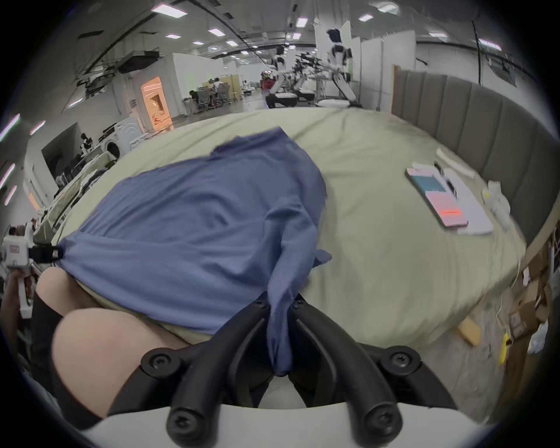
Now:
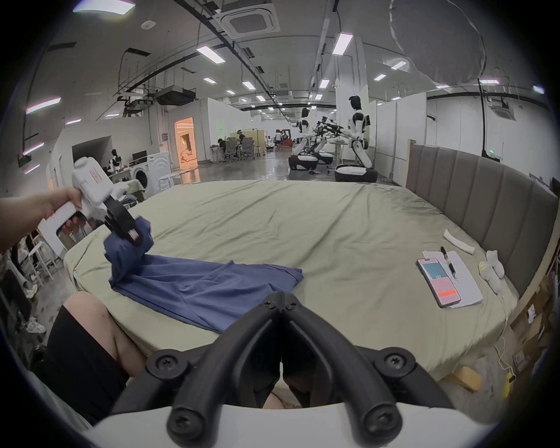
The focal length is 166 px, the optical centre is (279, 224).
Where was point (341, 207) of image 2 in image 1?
[312, 123]
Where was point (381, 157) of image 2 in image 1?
[366, 92]
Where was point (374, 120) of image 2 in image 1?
[358, 57]
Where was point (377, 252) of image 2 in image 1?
[352, 159]
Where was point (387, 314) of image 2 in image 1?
[368, 230]
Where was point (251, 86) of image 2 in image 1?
[220, 32]
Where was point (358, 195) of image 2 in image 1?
[333, 114]
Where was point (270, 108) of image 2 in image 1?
[244, 53]
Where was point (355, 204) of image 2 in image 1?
[329, 121]
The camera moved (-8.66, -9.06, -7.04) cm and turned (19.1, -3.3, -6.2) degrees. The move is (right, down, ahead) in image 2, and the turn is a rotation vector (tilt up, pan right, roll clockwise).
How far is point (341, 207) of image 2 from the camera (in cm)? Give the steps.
Match in image 1: (312, 123)
Lens distortion: too large to triangulate
Depth by eye ~ 69.9 cm
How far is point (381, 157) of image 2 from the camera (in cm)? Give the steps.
Match in image 1: (366, 92)
Lens distortion: too large to triangulate
Depth by eye ~ 336.9 cm
